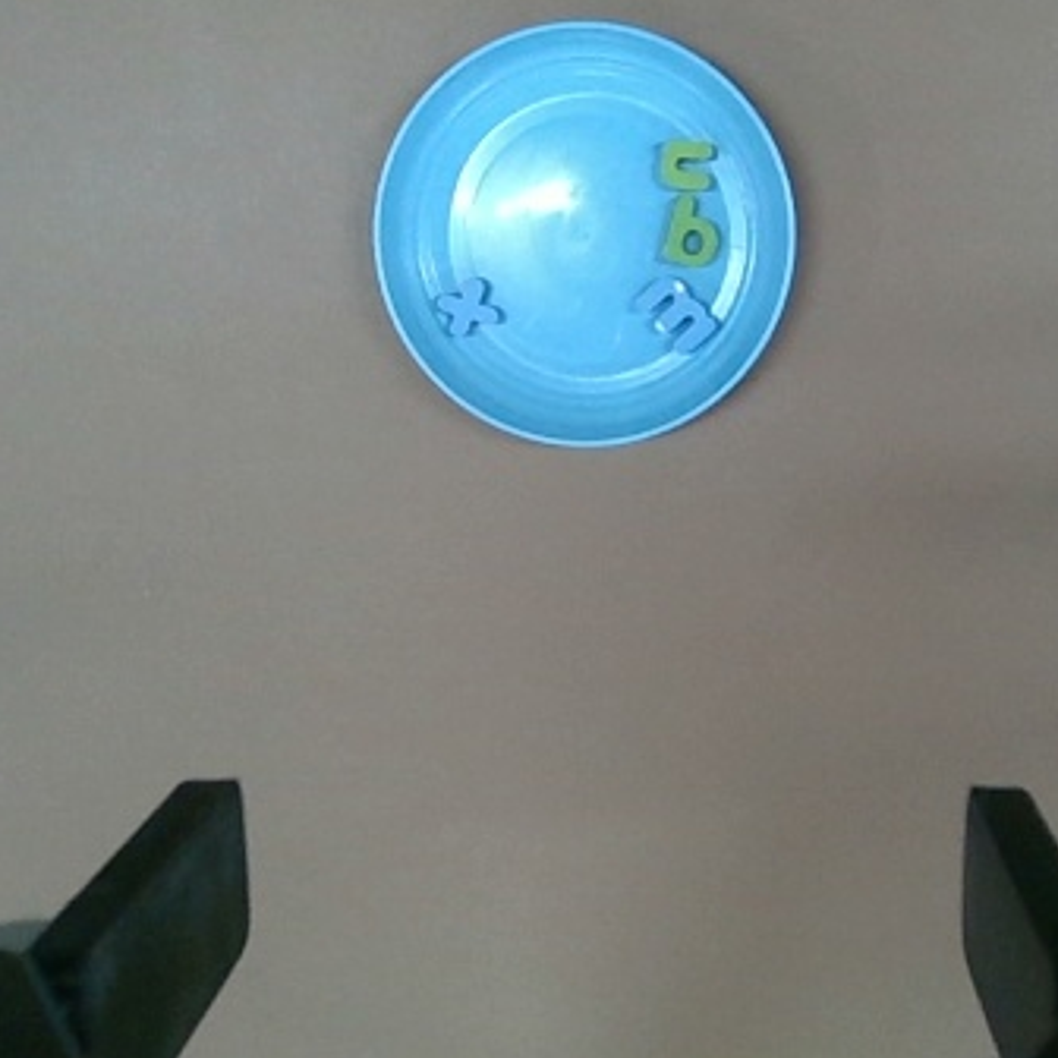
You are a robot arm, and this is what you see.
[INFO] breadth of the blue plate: 20.0 cm
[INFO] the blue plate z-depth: 58.9 cm
